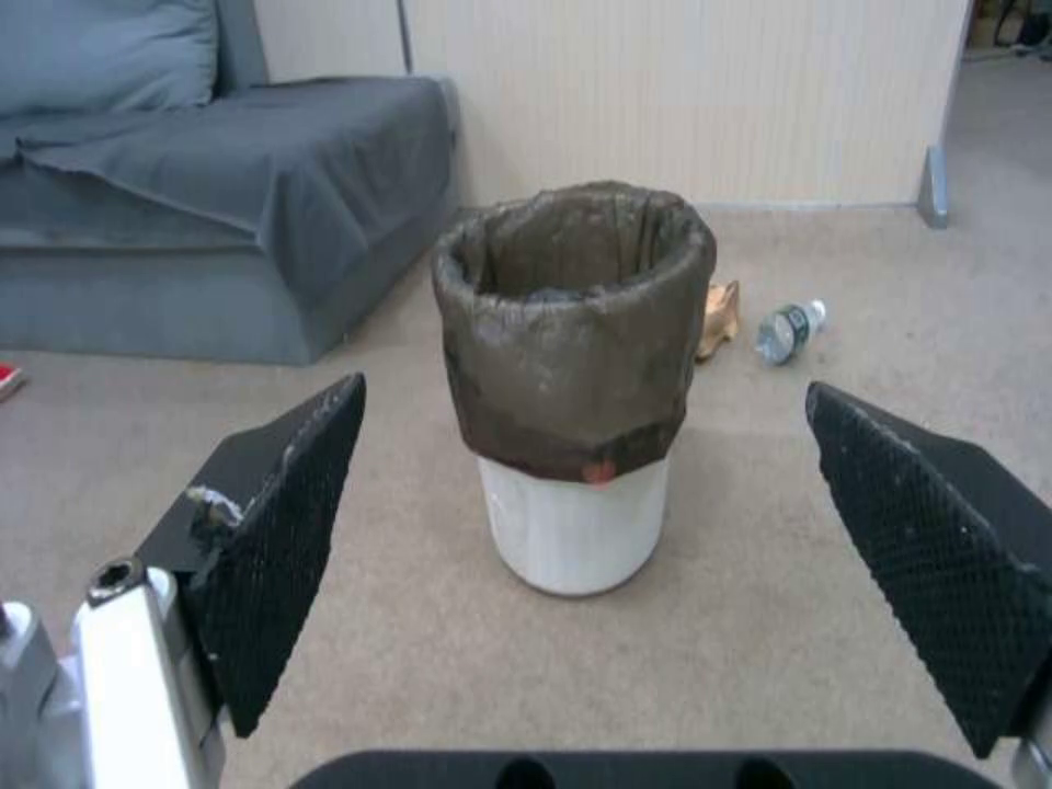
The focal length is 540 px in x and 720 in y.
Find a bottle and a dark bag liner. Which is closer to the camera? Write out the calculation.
Bottle: at (790, 324), depth ≈ 81.0 cm
Dark bag liner: at (564, 324), depth ≈ 39.9 cm
Compare the depths: 39.9 < 81.0
Answer: dark bag liner
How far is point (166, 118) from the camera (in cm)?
112.4
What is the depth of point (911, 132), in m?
1.290
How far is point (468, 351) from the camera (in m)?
0.439
